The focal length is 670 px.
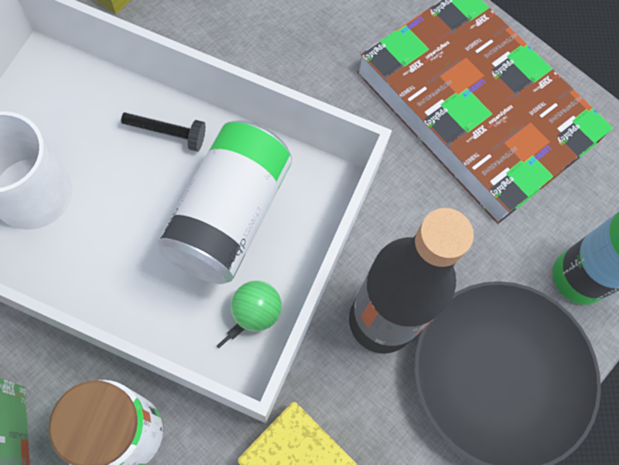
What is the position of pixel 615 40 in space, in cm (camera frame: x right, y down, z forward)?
(79.9, -50.0, 174.5)

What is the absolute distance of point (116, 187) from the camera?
2.038ft

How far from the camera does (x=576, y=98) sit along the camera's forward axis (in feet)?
2.130

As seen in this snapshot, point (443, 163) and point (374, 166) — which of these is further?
point (443, 163)

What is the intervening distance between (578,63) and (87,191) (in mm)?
1470

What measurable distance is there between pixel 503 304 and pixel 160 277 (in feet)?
0.998

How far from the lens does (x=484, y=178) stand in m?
0.614

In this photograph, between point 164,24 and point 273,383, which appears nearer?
point 273,383

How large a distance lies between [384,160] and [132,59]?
0.857ft

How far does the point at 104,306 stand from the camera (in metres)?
0.583

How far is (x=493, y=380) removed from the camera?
1.903 feet

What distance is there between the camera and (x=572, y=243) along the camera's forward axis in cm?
63.2

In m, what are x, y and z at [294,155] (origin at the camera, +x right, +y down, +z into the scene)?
(-0.015, -0.074, 0.643)

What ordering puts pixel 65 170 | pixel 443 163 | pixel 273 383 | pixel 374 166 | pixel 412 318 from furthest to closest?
pixel 443 163 > pixel 65 170 > pixel 374 166 > pixel 273 383 > pixel 412 318

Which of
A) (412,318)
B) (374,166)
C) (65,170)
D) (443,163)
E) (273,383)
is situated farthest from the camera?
(443,163)

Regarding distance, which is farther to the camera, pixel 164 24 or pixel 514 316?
pixel 164 24

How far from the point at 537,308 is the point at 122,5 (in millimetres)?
504

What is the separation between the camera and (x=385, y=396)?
57.4 centimetres

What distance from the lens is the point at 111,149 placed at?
24.96 inches

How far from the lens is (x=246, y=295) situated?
547mm

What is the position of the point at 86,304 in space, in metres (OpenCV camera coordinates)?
(-0.195, 0.063, 0.583)

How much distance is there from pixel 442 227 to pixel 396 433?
25.2cm

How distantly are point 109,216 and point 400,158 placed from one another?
0.281 metres
